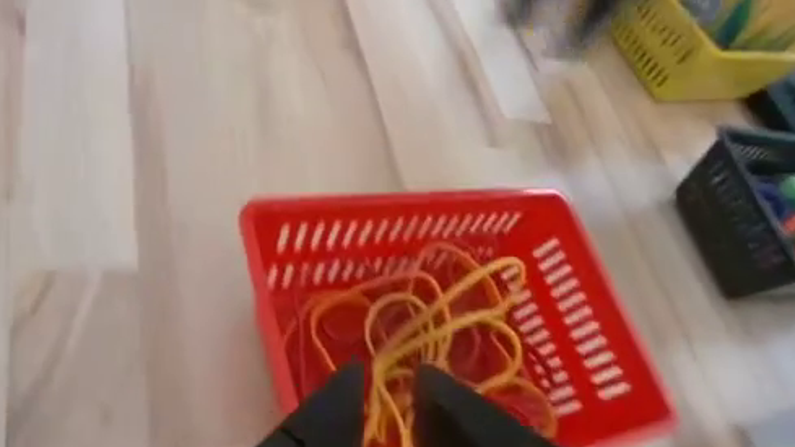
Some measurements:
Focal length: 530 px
Is a small rightward camera yaw a good way to centre the black basket at (743, 243)?
1) no 2) yes
2) yes
After spinning the image a half circle, would the yellow basket at (685, 70) lie right or left of centre?
1) left 2) right
1) left
Suppose the arm on whichever side of the frame is closer handles the black basket at (743, 243). Is that the left-side arm?
1) no 2) yes
1) no
If the image is split into two equal columns numbered 0 and 1 from the right, which holds the yellow basket at (685, 70), column 0 or column 1?
1) column 1 2) column 0
2) column 0
